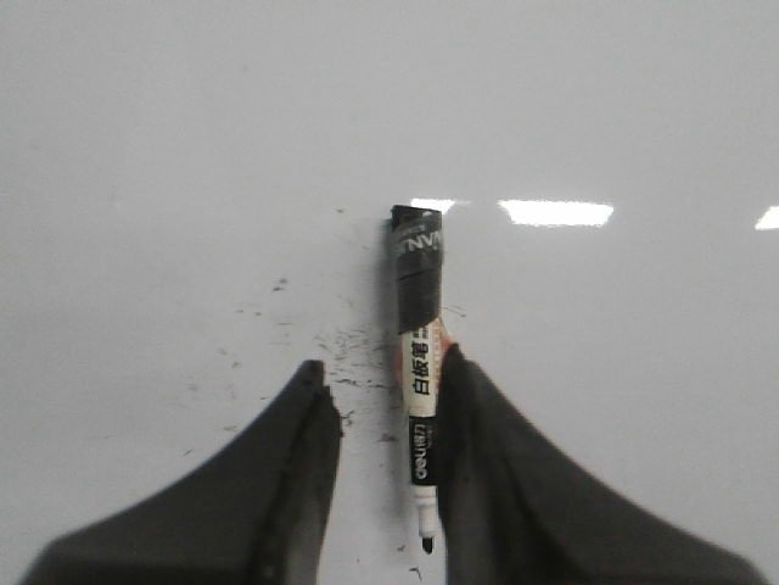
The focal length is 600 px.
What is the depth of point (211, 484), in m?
0.073
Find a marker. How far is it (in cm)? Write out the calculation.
Position in the image: (415, 226)
Edges: (416, 208), (431, 551)
Apparent size = sqrt((431 - 416)^2 + (551 - 208)^2) = 343 px
Real size ≈ 13.7 cm
Depth = focal length * real size / apparent size = 600 * 13.7 / 343 = 24.0 cm
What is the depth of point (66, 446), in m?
0.254
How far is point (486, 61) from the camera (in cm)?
24.7
